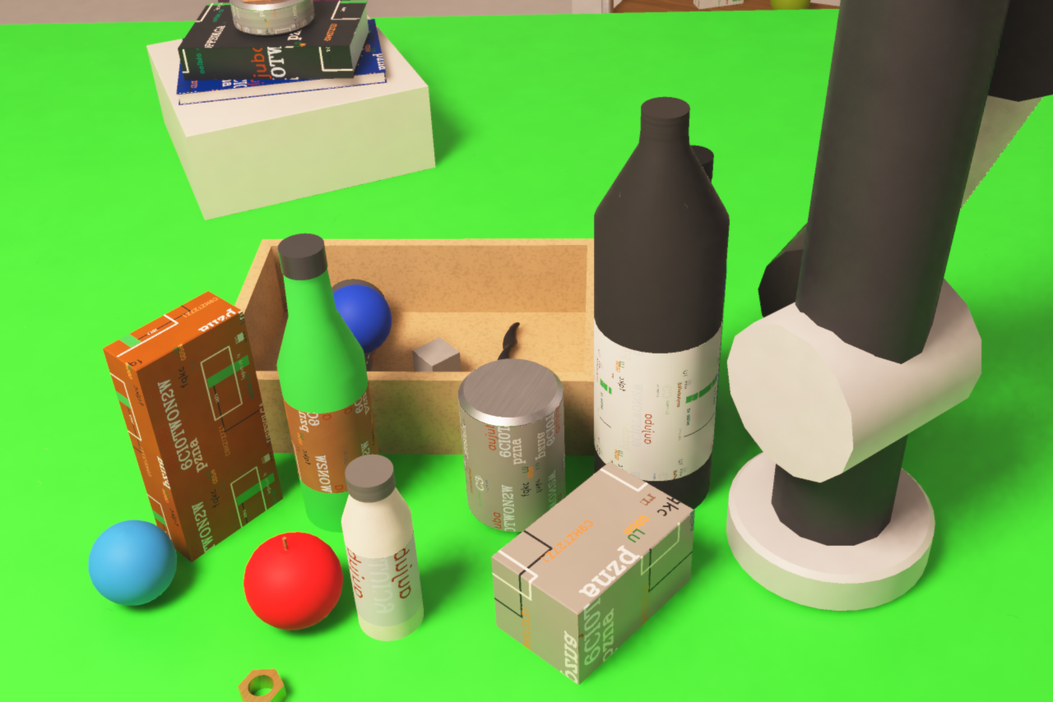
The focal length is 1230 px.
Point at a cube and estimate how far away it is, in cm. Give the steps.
Position in the image: (437, 357)
Edges: (413, 354), (459, 354)
Span in pixels = 459 - 413 = 46 px
True span ~ 3.8 cm
Depth = focal length * true span / span in pixels = 1230 * 3.8 / 46 = 101.6 cm
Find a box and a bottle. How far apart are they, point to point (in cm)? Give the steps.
Box: at (592, 570), depth ~ 77.4 cm
Bottle: at (659, 310), depth ~ 78.9 cm
Difference across the image ~ 17.1 cm
Depth difference = 78.9 - 77.4 = 1.5 cm
Distance = sqrt(difference across the image**2 + depth difference**2) = sqrt(17.1**2 + 1.5**2) = 17.2 cm
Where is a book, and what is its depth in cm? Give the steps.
Position in the image: (280, 55)
Edges: (182, 41), (367, 39)
Span in pixels = sqrt((367 - 182)**2 + (41 - 39)**2) = 185 px
True span ~ 19.3 cm
Depth = focal length * true span / span in pixels = 1230 * 19.3 / 185 = 128.3 cm
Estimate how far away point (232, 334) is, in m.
0.829
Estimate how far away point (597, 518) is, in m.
0.811
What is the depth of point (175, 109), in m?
1.259
